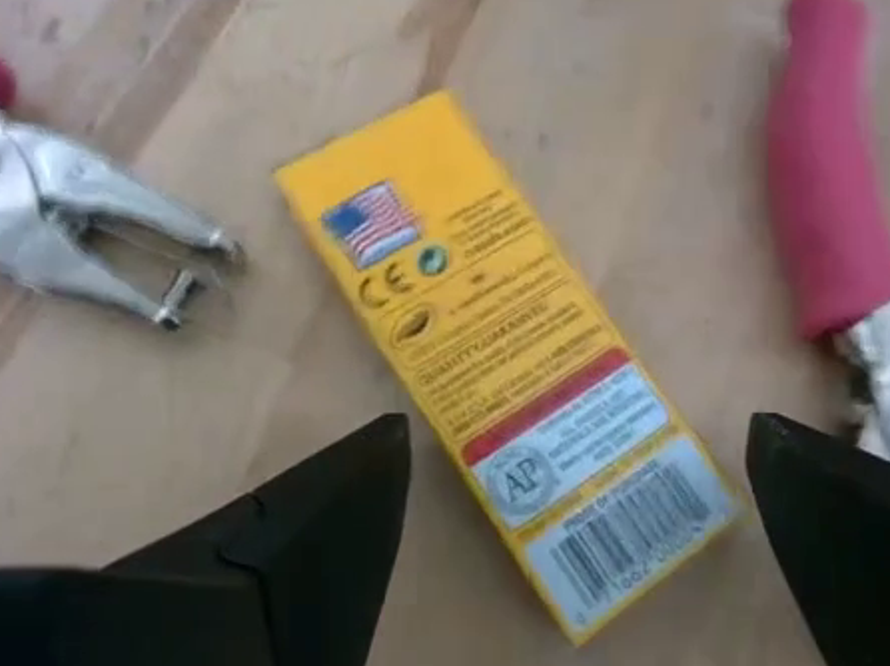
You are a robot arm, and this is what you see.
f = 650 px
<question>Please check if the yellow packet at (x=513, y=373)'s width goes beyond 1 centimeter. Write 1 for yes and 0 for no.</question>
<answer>1</answer>
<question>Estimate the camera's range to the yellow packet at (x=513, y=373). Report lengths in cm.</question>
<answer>About 11.0 centimeters</answer>
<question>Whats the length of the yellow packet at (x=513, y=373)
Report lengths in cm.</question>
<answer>About 9.6 centimeters</answer>
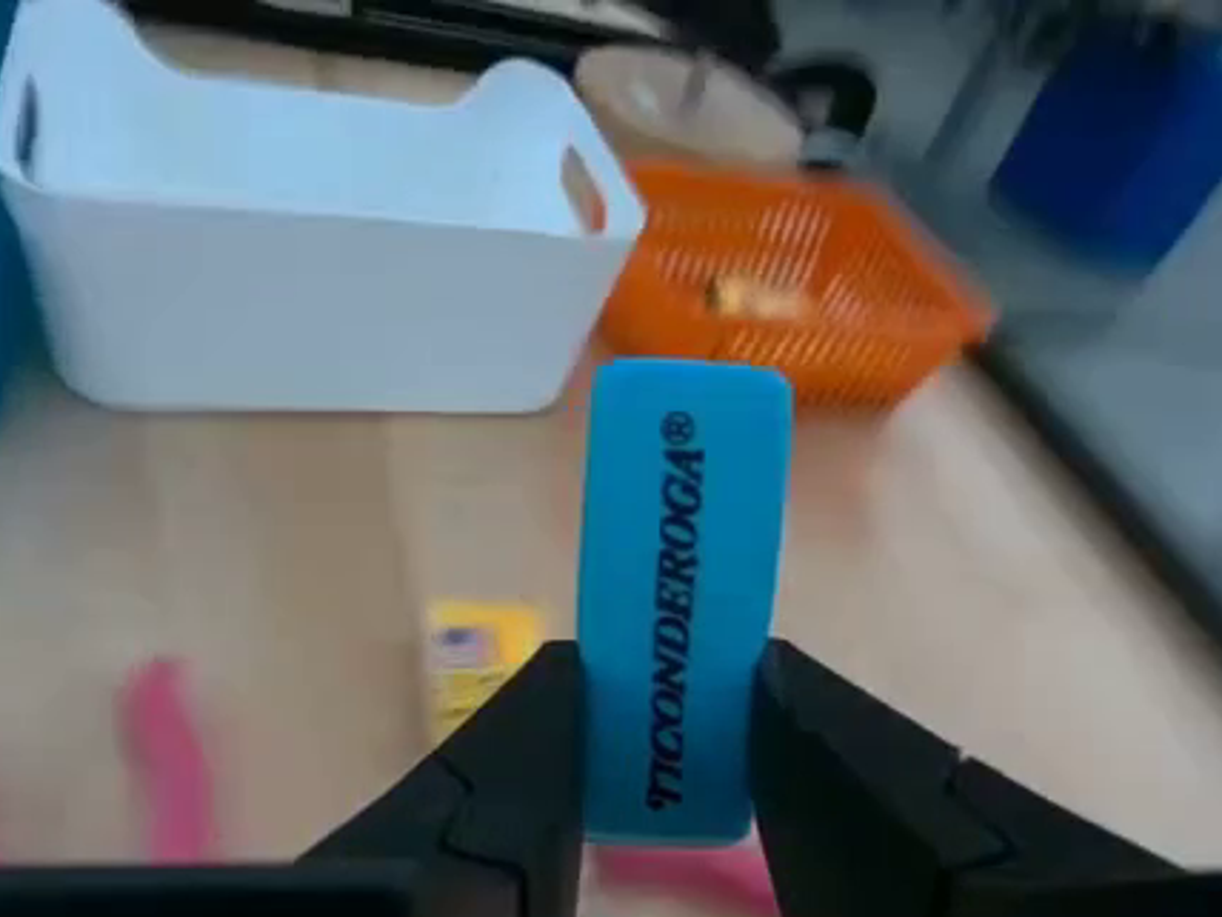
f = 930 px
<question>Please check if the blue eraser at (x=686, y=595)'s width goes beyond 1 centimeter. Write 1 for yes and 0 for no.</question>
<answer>1</answer>
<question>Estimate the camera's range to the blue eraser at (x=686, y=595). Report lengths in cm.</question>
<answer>About 9.6 centimeters</answer>
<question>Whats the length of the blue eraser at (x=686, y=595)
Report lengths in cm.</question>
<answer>About 5.1 centimeters</answer>
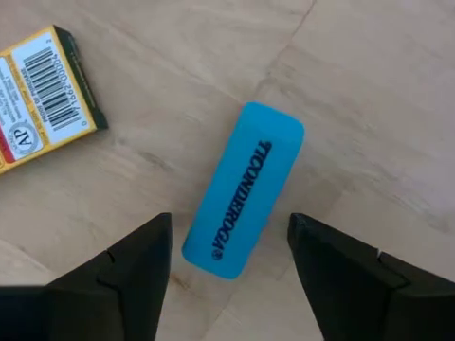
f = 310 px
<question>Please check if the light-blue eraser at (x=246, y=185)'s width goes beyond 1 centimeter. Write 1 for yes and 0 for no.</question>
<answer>1</answer>
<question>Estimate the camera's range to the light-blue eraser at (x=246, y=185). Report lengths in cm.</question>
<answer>About 9.7 centimeters</answer>
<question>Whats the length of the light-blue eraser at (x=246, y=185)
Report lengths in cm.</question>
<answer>About 5.7 centimeters</answer>
